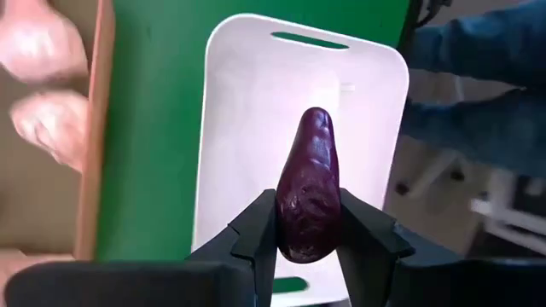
The estimated depth of pixel (380, 190) from the camera is twenty-one centimetres.
Along the camera's viewing axis, pixel (339, 246) is nine centimetres out.
The distance between the camera and pixel (44, 229) comes out to twenty-two centimetres.
Pixel (134, 142) appears at a camera distance of twenty-three centimetres.
